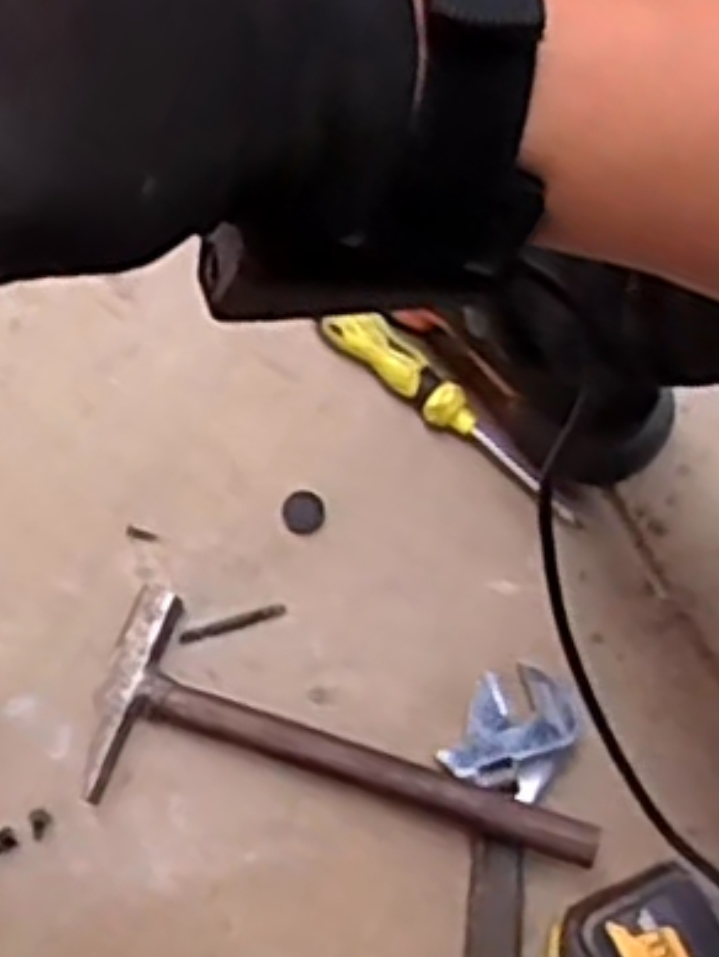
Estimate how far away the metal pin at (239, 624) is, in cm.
78.5
